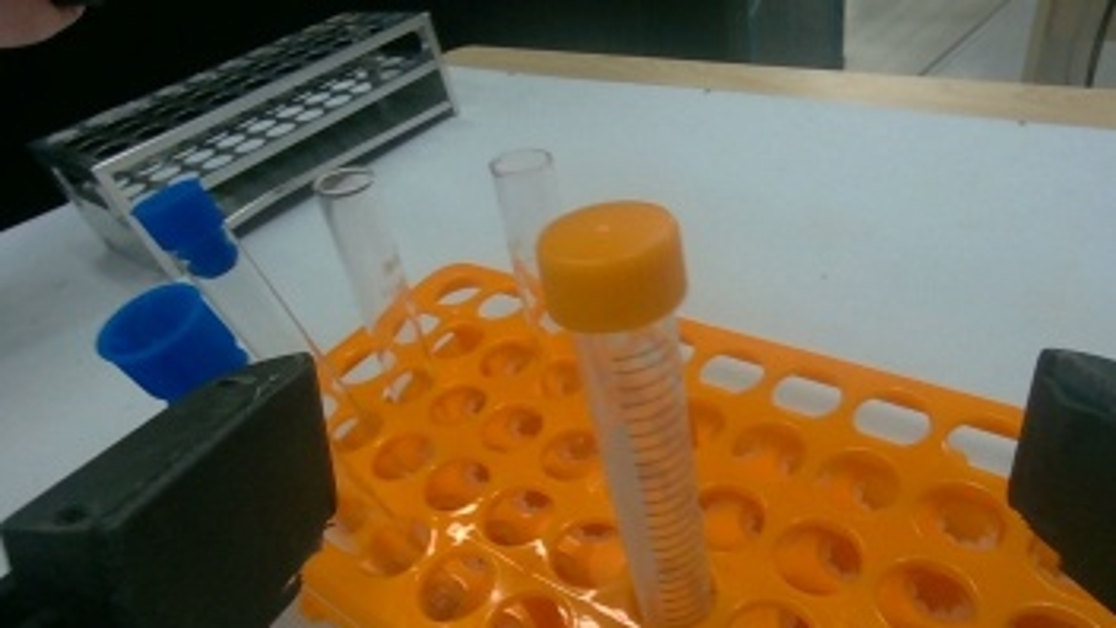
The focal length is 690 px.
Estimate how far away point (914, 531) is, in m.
0.147
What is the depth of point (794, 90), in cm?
50.9
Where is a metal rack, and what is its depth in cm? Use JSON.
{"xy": [248, 99], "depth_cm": 41.5}
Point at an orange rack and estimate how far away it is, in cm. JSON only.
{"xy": [835, 604], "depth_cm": 13.8}
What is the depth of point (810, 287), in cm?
29.5
